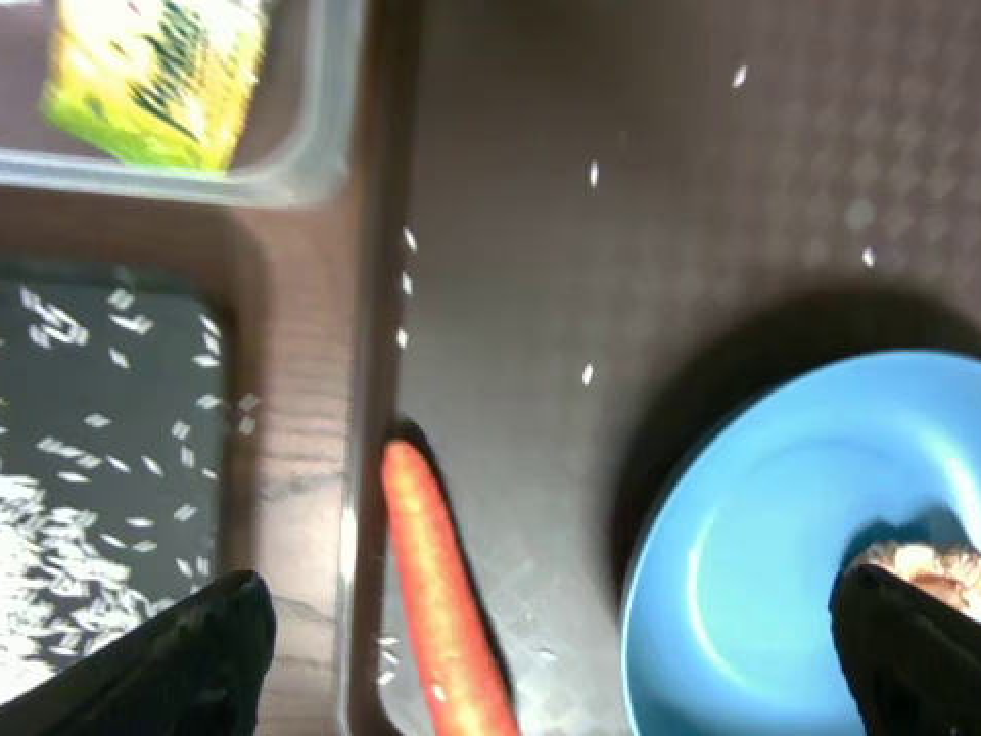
### Estimate the distance between the fingertips and the orange carrot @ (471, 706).
Approx. 173 mm

### Estimate the distance between the fingertips and the blue plate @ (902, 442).
Approx. 233 mm

### Estimate the distance between the fingertips and the black tray @ (779, 238).
Approx. 211 mm

